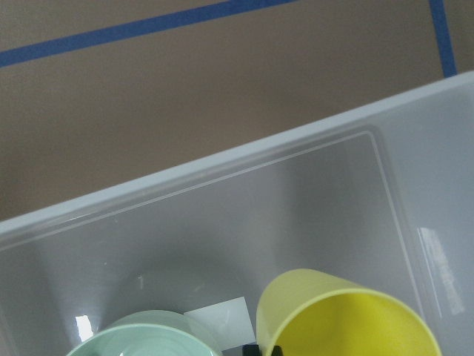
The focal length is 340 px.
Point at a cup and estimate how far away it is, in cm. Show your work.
Pixel: (378, 326)
Endpoints: (257, 312), (415, 312)
Apparent size = 415 - 257 = 158 px
True size ≈ 9.0 cm
Depth = focal length × true size / apparent size = 340 × 9.0 / 158 = 19.4 cm
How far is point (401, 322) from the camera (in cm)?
19.8
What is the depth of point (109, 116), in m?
0.231
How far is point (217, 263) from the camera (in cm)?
24.0
